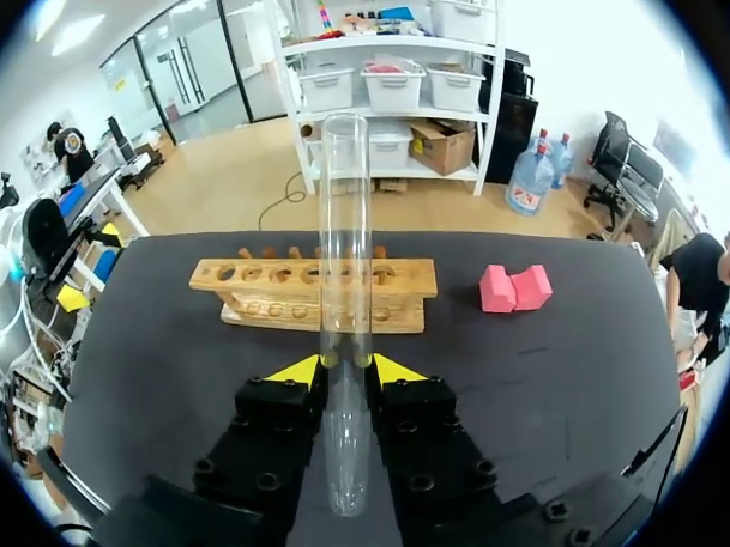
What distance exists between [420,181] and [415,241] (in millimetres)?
1477

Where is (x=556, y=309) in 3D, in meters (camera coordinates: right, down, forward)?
(0.258, 0.050, 0.267)

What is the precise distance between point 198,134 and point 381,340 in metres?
4.387

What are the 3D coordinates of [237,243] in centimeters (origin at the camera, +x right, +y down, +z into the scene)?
(-19.9, -4.6, 36.2)

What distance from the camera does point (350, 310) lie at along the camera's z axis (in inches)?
4.02

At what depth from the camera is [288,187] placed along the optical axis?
1.767 m

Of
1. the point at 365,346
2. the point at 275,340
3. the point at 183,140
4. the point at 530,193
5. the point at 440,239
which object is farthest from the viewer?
the point at 183,140

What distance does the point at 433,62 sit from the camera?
1196 millimetres

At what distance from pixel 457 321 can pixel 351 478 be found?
22.1 cm

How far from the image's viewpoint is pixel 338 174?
0.335 ft

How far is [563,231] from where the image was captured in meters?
1.336

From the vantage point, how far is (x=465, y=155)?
1.384 m

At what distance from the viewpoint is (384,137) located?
1309mm

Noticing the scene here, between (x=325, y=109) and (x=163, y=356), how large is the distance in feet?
4.444

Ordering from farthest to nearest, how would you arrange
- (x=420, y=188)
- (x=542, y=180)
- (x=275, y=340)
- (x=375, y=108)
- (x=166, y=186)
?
(x=166, y=186) → (x=420, y=188) → (x=542, y=180) → (x=375, y=108) → (x=275, y=340)

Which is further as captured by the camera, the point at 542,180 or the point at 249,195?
the point at 249,195

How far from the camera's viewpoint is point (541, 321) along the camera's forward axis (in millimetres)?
261

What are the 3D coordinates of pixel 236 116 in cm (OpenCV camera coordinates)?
(-182.8, -226.1, 279.1)

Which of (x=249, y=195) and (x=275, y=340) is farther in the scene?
(x=249, y=195)

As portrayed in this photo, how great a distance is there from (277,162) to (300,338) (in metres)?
2.174

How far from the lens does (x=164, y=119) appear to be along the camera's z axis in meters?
2.506

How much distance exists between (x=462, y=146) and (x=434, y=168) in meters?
0.228

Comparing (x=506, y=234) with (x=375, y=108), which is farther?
(x=375, y=108)
